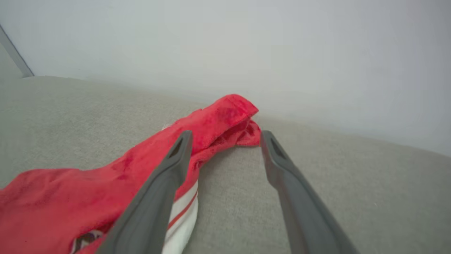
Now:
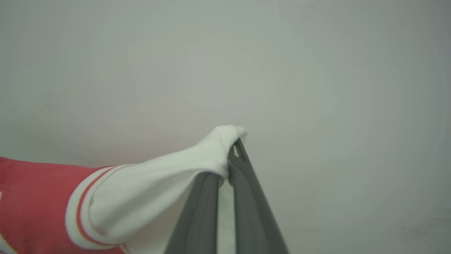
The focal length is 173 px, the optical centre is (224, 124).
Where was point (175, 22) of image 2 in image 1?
out of view
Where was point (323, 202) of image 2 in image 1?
[401, 42]
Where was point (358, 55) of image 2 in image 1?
out of view
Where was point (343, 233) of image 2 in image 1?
[412, 84]
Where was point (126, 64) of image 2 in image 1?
out of view
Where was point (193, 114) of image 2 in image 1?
out of view
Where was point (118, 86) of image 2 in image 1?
out of view
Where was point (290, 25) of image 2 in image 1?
out of view
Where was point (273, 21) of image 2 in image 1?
out of view
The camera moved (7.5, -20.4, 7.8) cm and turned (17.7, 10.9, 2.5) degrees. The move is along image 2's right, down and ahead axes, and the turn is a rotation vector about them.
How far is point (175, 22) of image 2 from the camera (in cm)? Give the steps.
Match in image 1: out of view, so can't triangulate
Depth by eye: about 24.1 cm
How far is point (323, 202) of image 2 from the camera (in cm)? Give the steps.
Match in image 1: (401, 42)
Lens distortion: too large to triangulate
Depth by eye: about 31.6 cm
